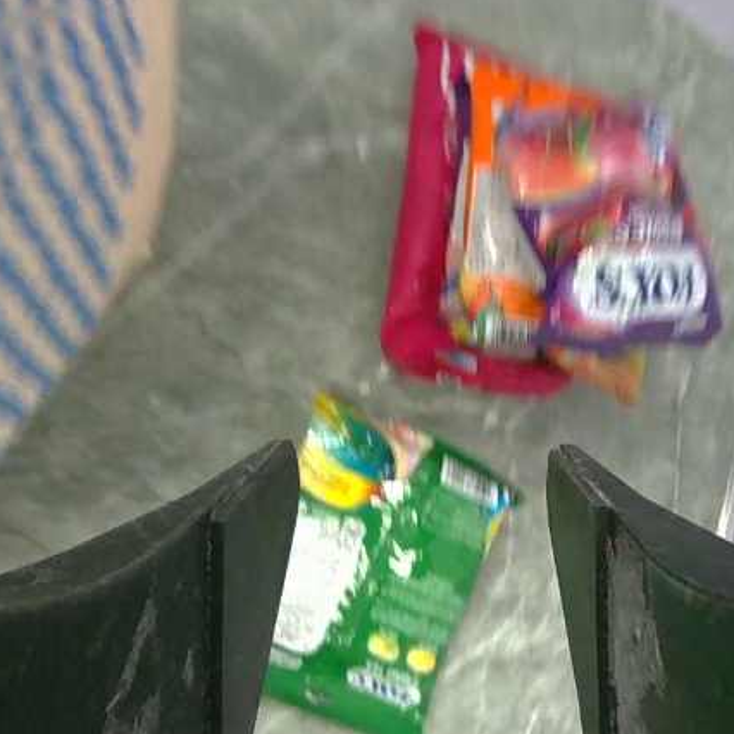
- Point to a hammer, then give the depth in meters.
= Not in this picture.
